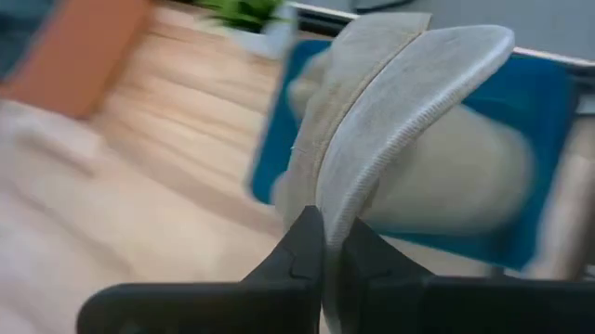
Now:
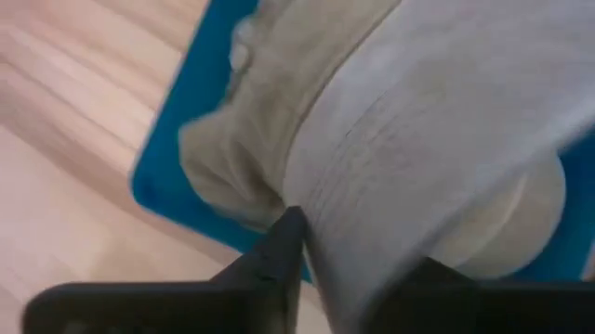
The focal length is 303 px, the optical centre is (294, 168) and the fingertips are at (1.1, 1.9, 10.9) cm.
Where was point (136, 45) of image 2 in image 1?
[234, 115]
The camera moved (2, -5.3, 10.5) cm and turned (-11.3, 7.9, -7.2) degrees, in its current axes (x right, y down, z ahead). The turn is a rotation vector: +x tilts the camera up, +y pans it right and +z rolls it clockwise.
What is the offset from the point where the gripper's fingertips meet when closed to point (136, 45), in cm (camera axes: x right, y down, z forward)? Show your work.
Match in image 1: (234, 115)
Lens distortion: small
Without the rotation = (234, 115) rotated by (11.3, -7.9, 7.2) degrees = (196, 36)
Shift in x = 196 − 136 = 60 px
Pixels from centre = 196 − 294 = -98 px
Depth = (focal length × move right − pixels from centre × move ahead) / shift = (303 × 2 − (-98) × 10.5) / 60 = (606 − (-1029)) / 60 = 1635 / 60 = 27.2 cm
Right of the camera ≈ -14.4 cm
Down from the camera ≈ -11.2 cm
Offset = (right, down, depth) − fingertips = (-14.4, -11.2, 27.2) − (1.1, 1.9, 10.9) = (-15.5, -13.1, 16.3) cm
Between the fingers? no
